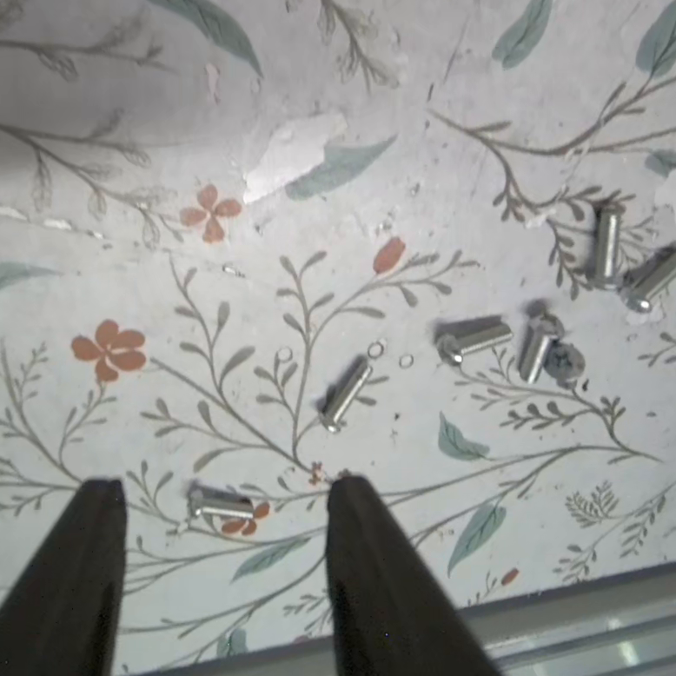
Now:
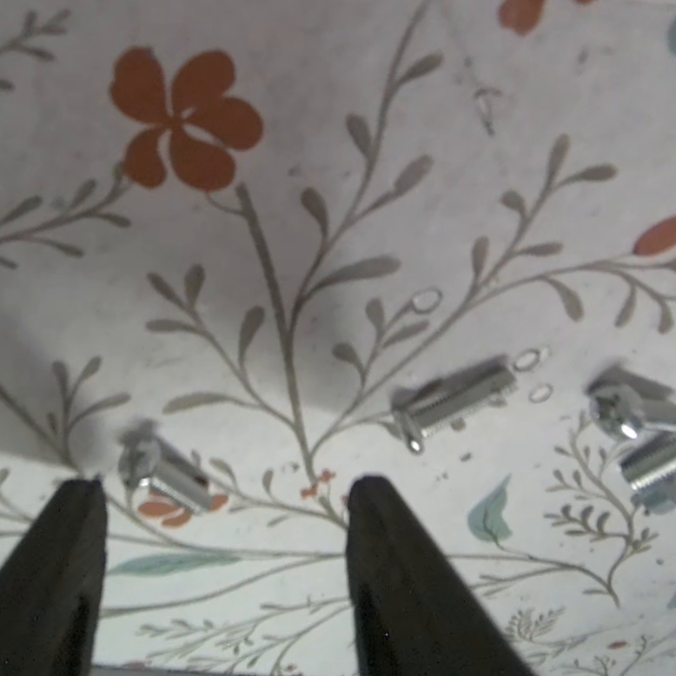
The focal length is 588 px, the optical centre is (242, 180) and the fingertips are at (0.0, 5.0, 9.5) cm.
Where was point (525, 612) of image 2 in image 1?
[573, 496]
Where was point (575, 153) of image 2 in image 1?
[294, 258]
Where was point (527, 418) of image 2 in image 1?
[413, 377]
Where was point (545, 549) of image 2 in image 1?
[531, 446]
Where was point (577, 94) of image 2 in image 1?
[269, 240]
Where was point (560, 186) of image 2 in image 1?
[302, 273]
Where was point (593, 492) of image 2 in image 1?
[519, 395]
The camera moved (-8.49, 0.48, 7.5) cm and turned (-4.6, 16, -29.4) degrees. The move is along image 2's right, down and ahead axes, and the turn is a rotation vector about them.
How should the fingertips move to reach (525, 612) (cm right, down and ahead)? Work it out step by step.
Match in image 1: (573, 496)
Lens distortion: small
Without the rotation = (573, 496) rotated by (4.6, -16, 29.4) degrees = (221, 488)
Parallax in x = 221 - 525 = -304 px
Pixels from centre = 221 - 242 = -21 px
Depth = (focal length * move right - pixels from centre * move ahead) / parallax = (588 * (-8.49) - (-21) * 7.5) / (-304) = (-4992.12 - (-157.5)) / (-304) = -4834.62 / (-304) = 15.9 cm
Right of the camera: about 7.7 cm
Down from the camera: about 11.0 cm
From the fingertips = (right, down, depth) - fingertips = (7.7, 11.0, 15.9) - (0.0, 5.0, 9.5) = (7.7, 6.0, 6.4) cm
Would the fingertips close on that exact spot? no
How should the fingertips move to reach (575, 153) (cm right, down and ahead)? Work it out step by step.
Match in image 1: (294, 258)
Lens distortion: small
Without the rotation = (294, 258) rotated by (4.6, -16, 29.4) degrees = (102, 187)
Parallax in x = 102 - 575 = -473 px
Pixels from centre = 102 - 242 = -140 px
Depth = (focal length * move right - pixels from centre * move ahead) / parallax = (588 * (-8.49) - (-140) * 7.5) / (-473) = (-4992.12 - (-1050)) / (-473) = -3942.12 / (-473) = 8.3 cm
Right of the camera = (x - centre x) * depth / focal length = (575 - 242) * 8.3 / 588 = 4.7 cm
Down from the camera = (y - centre y) * depth / focal length = (153 - 180) * 8.3 / 588 = -0.4 cm
From the fingertips = (right, down, depth) - fingertips = (4.7, -0.4, 8.3) - (0.0, 5.0, 9.5) = (4.7, -5.4, -1.2) cm
Would the fingertips close on that exact spot? no
